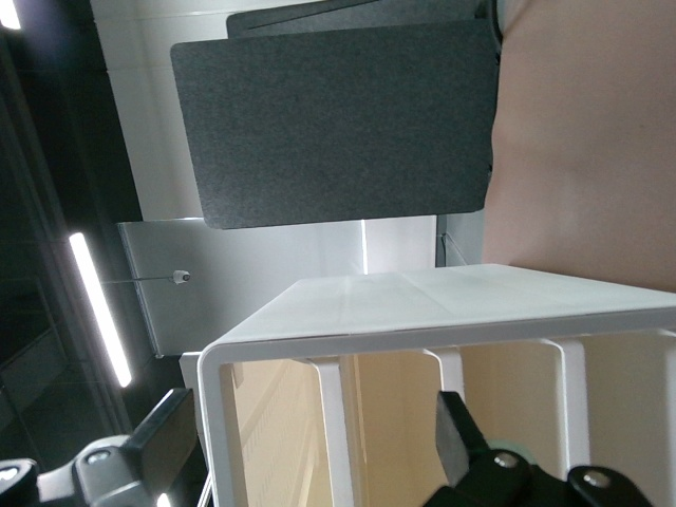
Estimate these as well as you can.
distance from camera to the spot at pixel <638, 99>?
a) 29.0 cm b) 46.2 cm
a
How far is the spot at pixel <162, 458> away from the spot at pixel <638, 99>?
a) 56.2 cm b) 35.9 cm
b
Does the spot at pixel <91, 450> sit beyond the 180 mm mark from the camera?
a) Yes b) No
b
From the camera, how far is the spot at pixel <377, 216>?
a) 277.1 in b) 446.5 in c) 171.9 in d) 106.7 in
d
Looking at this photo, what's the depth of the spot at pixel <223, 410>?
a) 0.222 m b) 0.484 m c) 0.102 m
a
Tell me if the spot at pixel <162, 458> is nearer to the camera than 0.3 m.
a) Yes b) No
a
